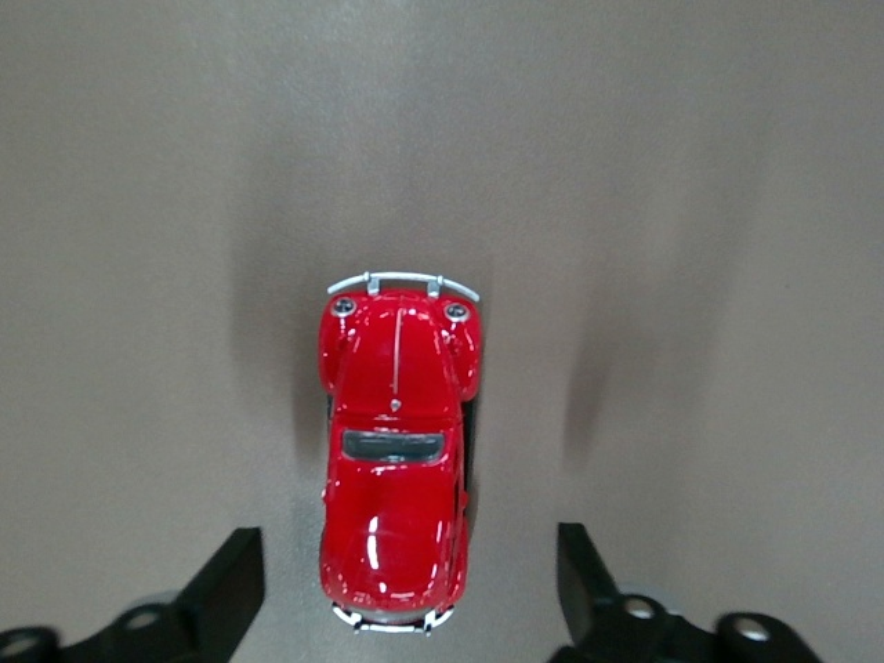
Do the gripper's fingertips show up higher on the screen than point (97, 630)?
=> yes
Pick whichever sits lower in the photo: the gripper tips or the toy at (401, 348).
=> the gripper tips
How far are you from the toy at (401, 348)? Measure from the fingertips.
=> approximately 6.4 cm
